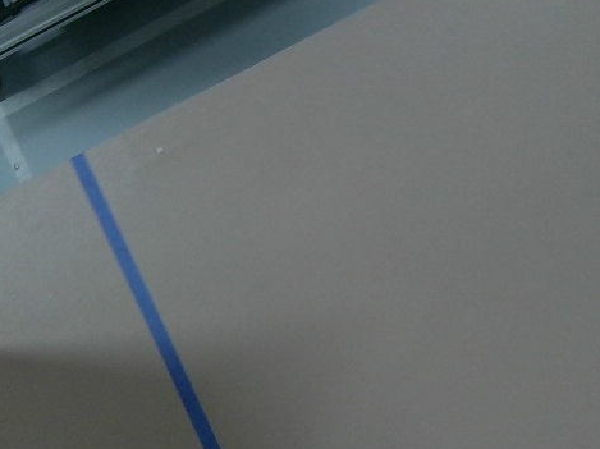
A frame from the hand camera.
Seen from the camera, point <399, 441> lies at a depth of 365 millimeters.
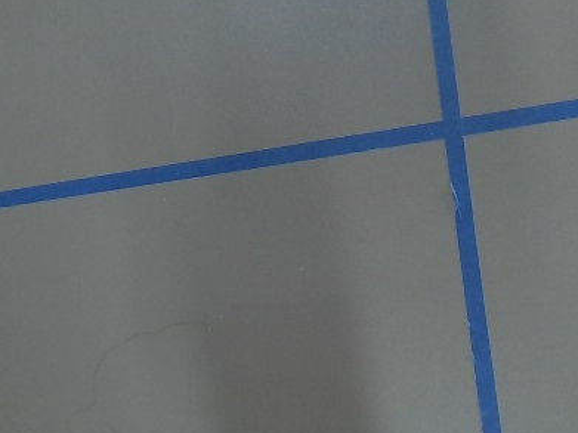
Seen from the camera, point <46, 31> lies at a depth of 432 millimeters.
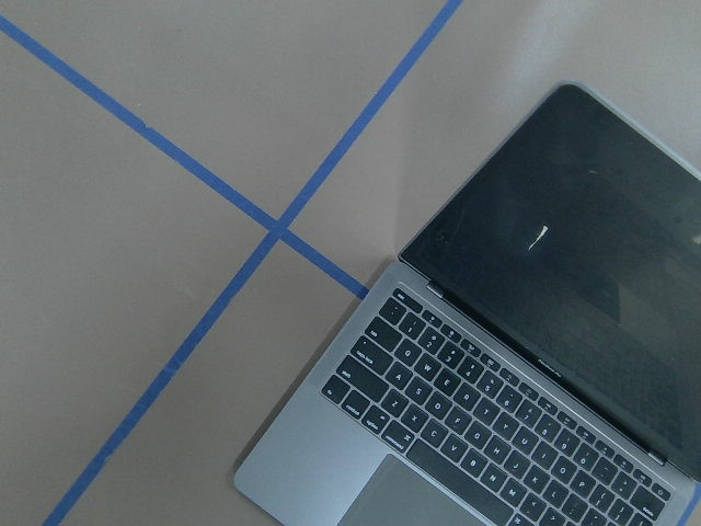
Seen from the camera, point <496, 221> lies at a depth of 319 millimeters.
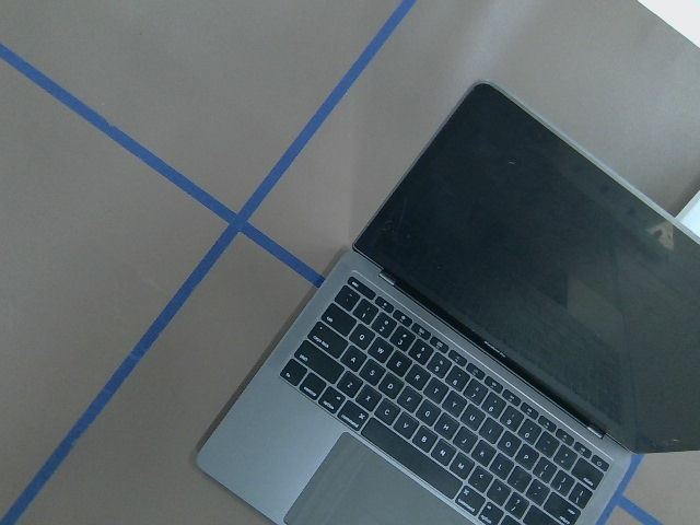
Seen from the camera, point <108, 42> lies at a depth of 435 millimeters.
